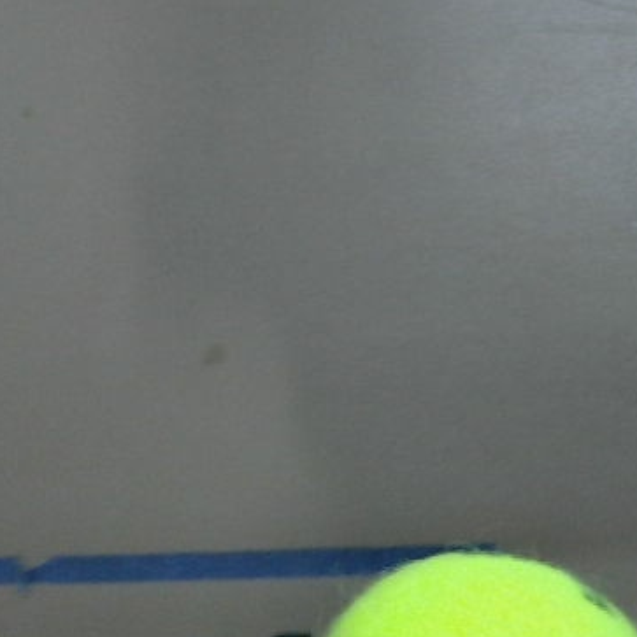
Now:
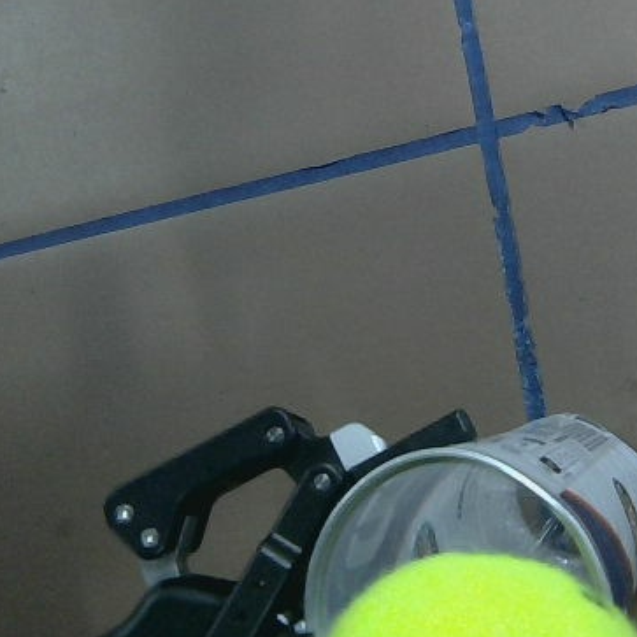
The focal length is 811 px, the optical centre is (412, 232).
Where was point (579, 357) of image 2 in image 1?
out of view
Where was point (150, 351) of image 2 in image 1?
out of view
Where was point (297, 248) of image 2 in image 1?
out of view
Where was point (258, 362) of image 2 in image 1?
out of view
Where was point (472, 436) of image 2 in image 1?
out of view
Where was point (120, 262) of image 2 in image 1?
out of view
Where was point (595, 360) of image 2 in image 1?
out of view
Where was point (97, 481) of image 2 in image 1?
out of view
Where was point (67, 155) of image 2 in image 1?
out of view
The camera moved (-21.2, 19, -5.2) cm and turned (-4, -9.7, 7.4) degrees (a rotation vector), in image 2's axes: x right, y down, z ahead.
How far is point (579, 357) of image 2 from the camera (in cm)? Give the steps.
In image 1: out of view, so can't triangulate
Depth ≈ 40.4 cm
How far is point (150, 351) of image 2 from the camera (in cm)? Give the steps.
In image 1: out of view, so can't triangulate
Depth ≈ 48.4 cm
